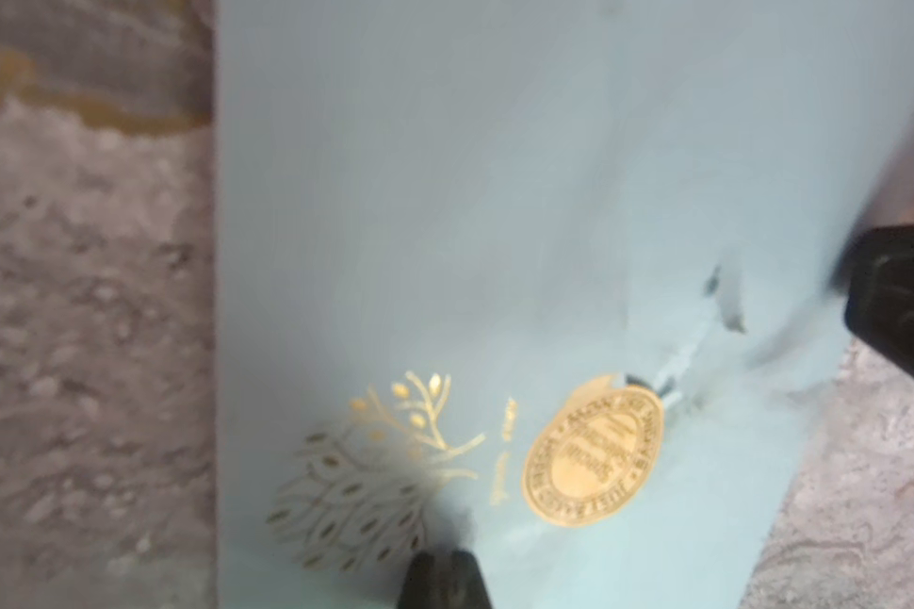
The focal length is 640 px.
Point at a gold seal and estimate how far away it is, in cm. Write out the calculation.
Pixel: (593, 453)
Endpoints: (542, 518), (649, 390)
Span in the image = √((649 - 542)² + (518 - 390)²) = 167 px
True span ≈ 2.6 cm
Depth = focal length · true span / span in the image = 640 · 2.6 / 167 = 10.0 cm
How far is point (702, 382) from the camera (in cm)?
10.4
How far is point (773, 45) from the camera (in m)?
0.079
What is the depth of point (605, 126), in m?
0.074
